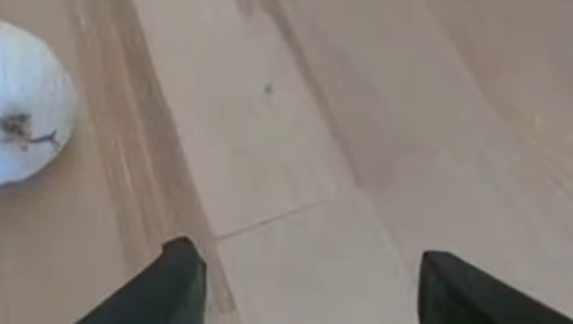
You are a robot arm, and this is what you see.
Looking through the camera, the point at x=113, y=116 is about 217mm away.
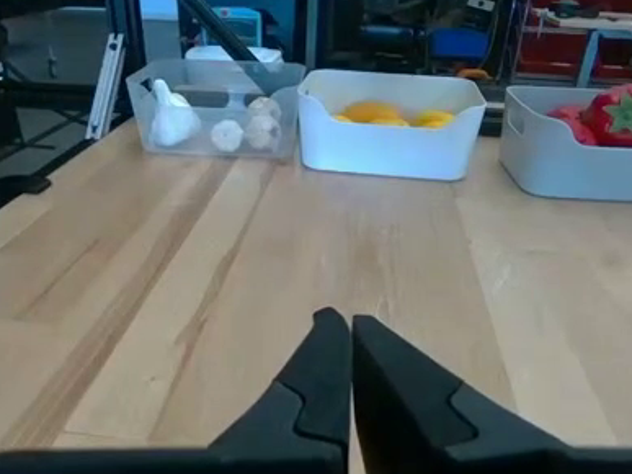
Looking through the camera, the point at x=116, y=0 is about 677mm away.
